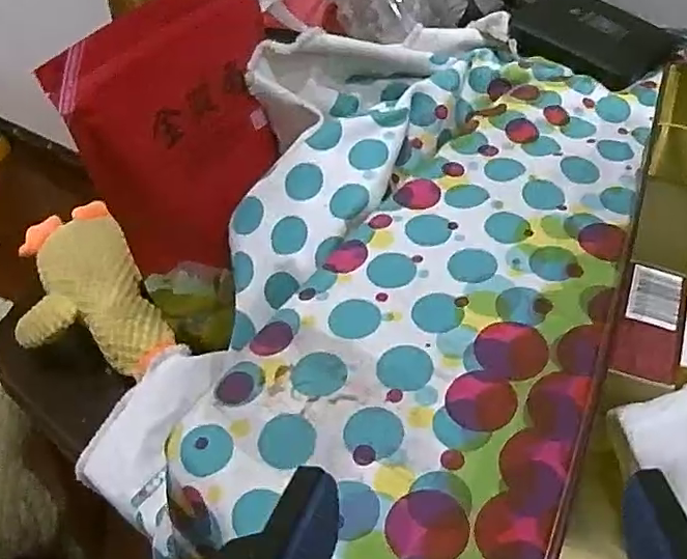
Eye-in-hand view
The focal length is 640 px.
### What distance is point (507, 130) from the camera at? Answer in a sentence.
Seen from the camera, point (507, 130) lies at a depth of 38.7 centimetres.

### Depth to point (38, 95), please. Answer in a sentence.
The depth of point (38, 95) is 140.1 centimetres.

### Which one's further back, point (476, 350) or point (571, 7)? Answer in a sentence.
In terms of distance to the camera, between point (476, 350) and point (571, 7) the larger belongs to point (571, 7).

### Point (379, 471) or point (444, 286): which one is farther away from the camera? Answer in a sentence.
Looking at point (379, 471) and point (444, 286), the one further back is point (444, 286).

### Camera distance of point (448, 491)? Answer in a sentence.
The distance between the camera and point (448, 491) comes out to 22.9 centimetres.

